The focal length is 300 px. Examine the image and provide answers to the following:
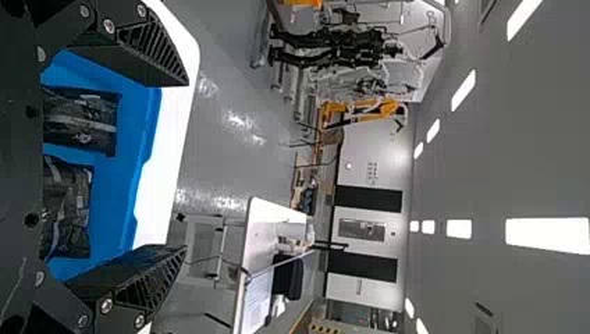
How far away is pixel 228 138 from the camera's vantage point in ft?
8.733

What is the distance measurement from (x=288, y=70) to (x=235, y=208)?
1990mm

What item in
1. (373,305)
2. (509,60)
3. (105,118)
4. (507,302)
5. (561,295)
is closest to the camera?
(105,118)

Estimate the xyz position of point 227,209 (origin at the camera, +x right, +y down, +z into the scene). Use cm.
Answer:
(-60.8, 39.3, 268.5)

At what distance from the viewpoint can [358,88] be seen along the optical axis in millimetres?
4285

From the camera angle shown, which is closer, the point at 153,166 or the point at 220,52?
the point at 153,166

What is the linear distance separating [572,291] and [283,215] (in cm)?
225.9

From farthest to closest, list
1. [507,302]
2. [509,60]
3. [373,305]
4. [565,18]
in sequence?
1. [373,305]
2. [509,60]
3. [507,302]
4. [565,18]

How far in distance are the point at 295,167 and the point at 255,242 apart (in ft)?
11.305

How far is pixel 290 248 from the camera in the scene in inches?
63.27

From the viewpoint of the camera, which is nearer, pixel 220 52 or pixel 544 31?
pixel 220 52

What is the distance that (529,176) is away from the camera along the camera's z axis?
293.3cm

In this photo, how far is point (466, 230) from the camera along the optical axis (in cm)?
437.2

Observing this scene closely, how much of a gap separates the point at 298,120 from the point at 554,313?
3505mm

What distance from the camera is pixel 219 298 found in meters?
2.542

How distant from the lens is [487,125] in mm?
4060

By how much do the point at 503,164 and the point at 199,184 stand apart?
134.85 inches

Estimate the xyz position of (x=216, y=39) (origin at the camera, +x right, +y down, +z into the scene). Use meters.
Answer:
(-0.620, -0.984, 2.344)

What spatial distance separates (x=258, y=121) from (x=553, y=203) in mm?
2808

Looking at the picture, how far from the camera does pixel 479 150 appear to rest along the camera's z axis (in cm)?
425.6

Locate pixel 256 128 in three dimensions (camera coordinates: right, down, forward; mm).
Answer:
(-419, -396, 3246)

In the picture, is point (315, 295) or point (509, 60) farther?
point (315, 295)

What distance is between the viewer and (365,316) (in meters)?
7.269
